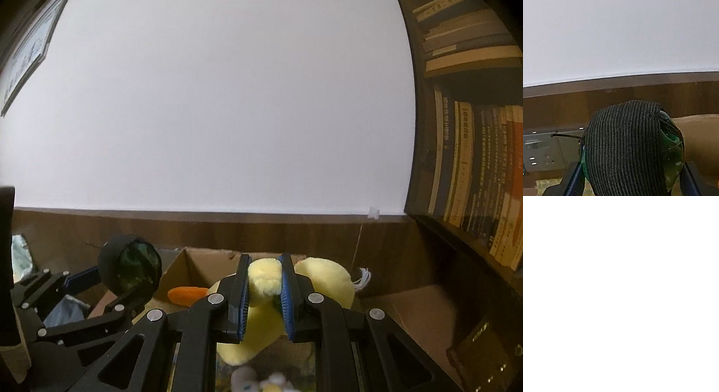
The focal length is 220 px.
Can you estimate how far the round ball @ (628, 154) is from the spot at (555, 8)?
about 291 mm

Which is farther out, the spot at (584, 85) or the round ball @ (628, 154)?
the spot at (584, 85)

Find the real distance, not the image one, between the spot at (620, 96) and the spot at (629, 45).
about 85 mm

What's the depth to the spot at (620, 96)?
about 335 mm

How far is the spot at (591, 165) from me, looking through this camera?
about 101 mm

